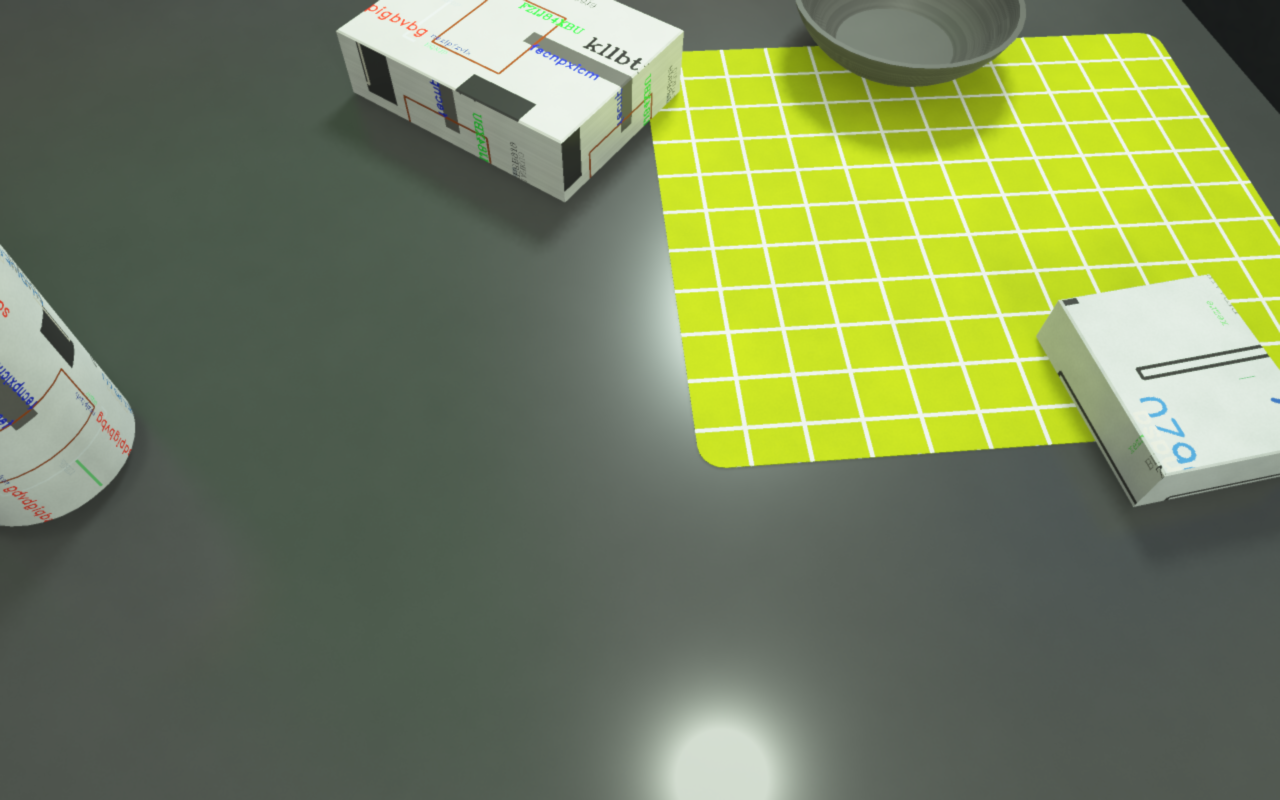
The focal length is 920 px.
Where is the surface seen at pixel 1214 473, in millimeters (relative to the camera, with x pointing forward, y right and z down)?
(349, 217, 28)

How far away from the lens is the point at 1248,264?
0.433 m

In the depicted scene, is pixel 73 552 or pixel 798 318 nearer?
pixel 73 552

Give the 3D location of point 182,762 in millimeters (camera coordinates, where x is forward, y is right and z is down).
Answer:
(304, -150, 119)

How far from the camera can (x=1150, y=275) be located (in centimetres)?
42.8

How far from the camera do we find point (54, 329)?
1.030 ft

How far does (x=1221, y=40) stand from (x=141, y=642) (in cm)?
97.6

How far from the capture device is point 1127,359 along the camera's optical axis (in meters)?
0.368

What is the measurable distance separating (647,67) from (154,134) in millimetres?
251

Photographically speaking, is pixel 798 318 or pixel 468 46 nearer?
pixel 798 318

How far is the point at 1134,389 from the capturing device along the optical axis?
0.360m

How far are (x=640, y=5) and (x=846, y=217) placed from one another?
0.194 metres

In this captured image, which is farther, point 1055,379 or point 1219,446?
point 1055,379

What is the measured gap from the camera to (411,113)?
0.469 meters

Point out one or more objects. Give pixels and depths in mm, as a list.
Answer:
- bowl [912,36]: 516 mm

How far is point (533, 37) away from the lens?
455 mm

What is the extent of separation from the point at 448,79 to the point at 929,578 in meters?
0.308

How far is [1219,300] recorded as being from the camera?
15.19 inches
